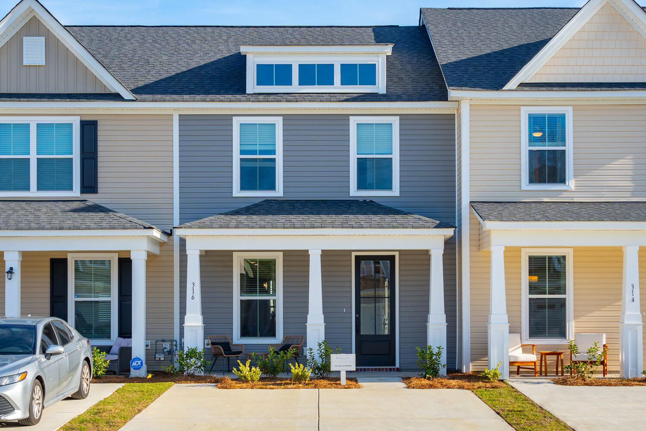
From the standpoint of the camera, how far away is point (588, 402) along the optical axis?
42.7 feet

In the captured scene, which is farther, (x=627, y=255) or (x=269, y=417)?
(x=627, y=255)

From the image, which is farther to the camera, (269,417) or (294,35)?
(294,35)

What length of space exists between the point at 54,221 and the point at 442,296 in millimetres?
7976

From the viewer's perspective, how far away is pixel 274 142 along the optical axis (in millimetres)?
17724

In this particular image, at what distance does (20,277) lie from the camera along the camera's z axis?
17008mm

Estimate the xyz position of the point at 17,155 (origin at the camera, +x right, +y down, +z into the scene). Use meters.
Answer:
(-6.68, -1.30, 17.46)

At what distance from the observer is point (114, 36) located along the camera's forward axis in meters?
20.6

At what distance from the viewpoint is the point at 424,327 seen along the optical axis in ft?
57.0

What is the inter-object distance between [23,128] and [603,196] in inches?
497

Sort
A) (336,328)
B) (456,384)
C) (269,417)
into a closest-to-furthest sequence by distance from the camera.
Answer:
(269,417)
(456,384)
(336,328)

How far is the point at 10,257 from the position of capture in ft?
52.0

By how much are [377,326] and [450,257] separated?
87.0 inches

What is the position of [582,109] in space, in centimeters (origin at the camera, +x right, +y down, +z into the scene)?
(555, -226, 1706)

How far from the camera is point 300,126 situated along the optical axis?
17.7 m

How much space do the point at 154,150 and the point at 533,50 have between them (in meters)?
9.00

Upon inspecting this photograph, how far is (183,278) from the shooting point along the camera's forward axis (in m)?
17.5

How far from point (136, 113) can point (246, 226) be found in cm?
390

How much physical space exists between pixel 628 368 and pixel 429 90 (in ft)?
23.8

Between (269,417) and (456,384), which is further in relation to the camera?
(456,384)

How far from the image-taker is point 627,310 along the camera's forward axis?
1568 cm

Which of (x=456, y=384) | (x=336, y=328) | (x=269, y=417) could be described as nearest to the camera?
(x=269, y=417)

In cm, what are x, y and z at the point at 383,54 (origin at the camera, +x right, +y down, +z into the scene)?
(136, -362, 1807)
